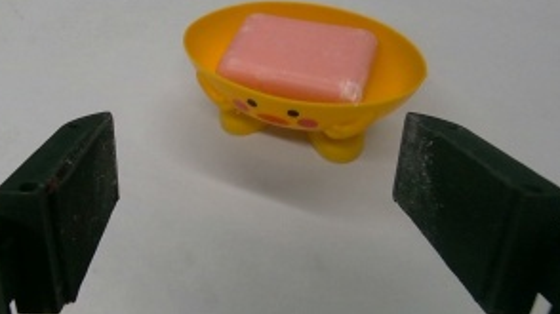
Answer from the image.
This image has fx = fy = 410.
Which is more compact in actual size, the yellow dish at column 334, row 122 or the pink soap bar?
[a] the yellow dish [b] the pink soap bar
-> [b]
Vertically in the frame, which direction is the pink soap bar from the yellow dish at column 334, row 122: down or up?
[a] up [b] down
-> [a]
